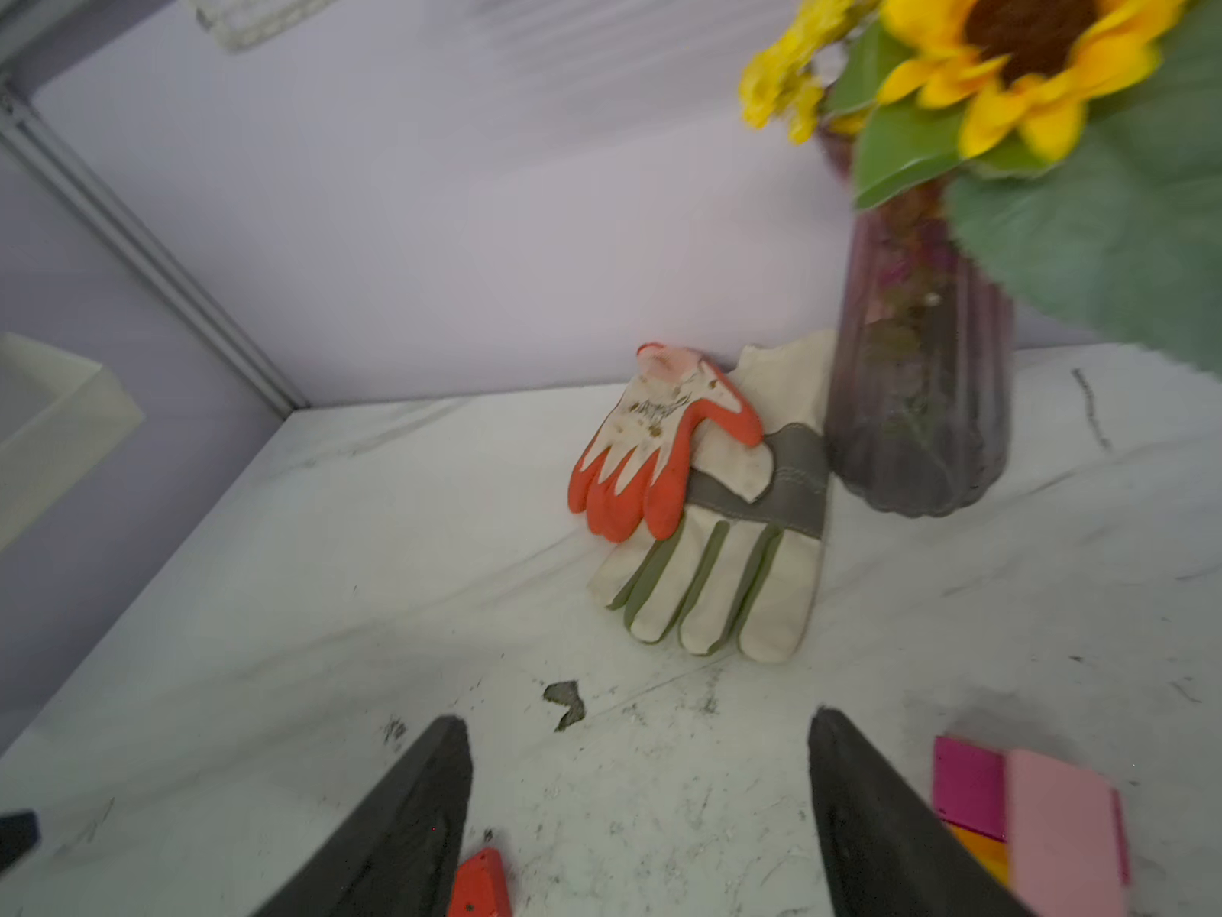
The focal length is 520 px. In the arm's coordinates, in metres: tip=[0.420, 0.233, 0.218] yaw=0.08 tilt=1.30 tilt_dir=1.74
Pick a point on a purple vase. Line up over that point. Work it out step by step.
Purple vase: pixel (917, 428)
Going straight down, the gripper lands at: (776, 906)
Offset right in the image: about 0.123 m
Offset up in the image: about 0.174 m
Image right, in the arm's axes = (cos(yaw), sin(yaw)) = (cos(0.08), sin(0.08)) = (0.997, 0.080)
Image up, in the arm's axes = (-sin(yaw), cos(yaw)) = (-0.080, 0.997)
Move = offset right * image right + offset up * image up = 0.123 * (0.997, 0.080) + 0.174 * (-0.080, 0.997) = (0.109, 0.183) m
Target = tip + move = (0.420, 0.233) + (0.109, 0.183) = (0.529, 0.416) m
Distance to move = sqrt(0.109^2 + 0.183^2) = 0.213 m
Lined up before the move (within 0.02 m)? 0.213 >= 0.02, so no
